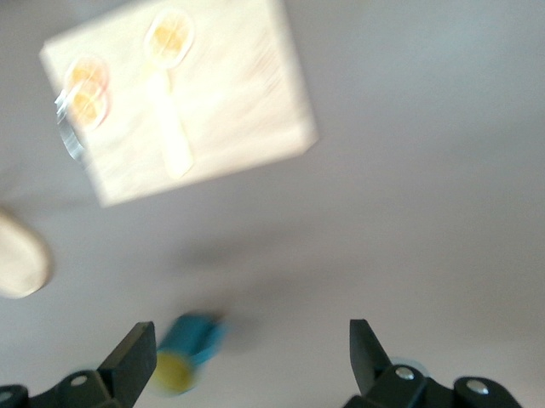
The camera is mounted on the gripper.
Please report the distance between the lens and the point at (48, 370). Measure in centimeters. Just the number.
63.7

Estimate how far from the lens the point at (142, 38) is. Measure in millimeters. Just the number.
434

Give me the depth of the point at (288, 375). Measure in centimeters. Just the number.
56.2

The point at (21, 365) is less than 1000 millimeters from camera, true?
yep

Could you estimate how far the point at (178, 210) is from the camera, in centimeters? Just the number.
50.3

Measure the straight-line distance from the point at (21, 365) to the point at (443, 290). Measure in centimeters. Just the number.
78.7

